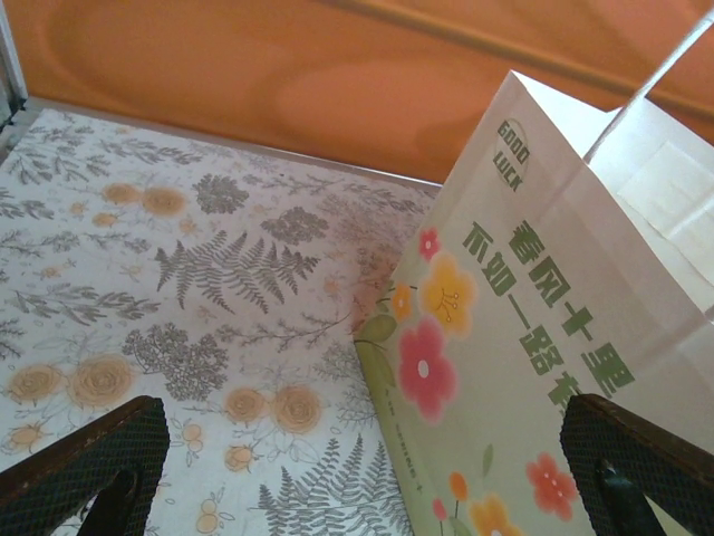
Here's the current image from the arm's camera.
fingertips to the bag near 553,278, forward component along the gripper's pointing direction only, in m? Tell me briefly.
0.101 m along the approach axis.

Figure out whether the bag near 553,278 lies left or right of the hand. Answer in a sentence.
I'd say right.

